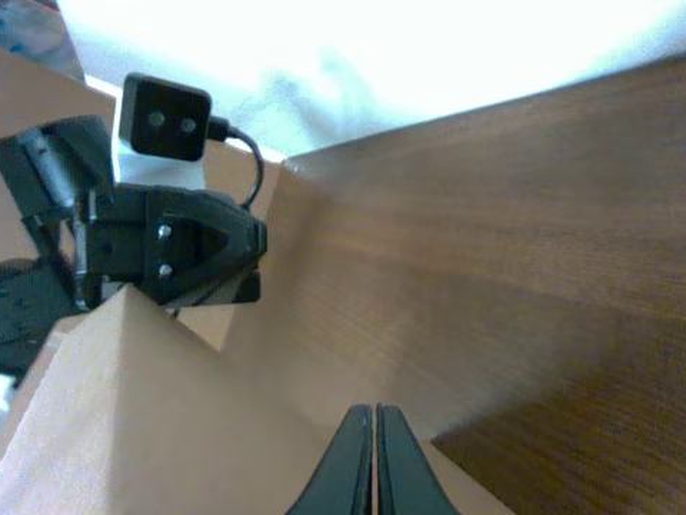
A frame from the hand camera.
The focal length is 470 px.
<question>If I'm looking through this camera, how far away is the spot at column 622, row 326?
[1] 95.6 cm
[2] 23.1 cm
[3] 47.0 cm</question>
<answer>[2]</answer>
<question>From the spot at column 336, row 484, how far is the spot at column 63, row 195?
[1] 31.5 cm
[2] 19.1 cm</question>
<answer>[1]</answer>
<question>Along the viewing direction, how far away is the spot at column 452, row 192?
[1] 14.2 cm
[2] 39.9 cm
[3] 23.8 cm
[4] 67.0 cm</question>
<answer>[2]</answer>
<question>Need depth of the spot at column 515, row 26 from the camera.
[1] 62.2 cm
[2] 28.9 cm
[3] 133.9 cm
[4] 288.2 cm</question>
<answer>[2]</answer>
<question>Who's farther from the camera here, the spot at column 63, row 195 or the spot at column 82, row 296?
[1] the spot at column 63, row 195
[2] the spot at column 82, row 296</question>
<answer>[1]</answer>
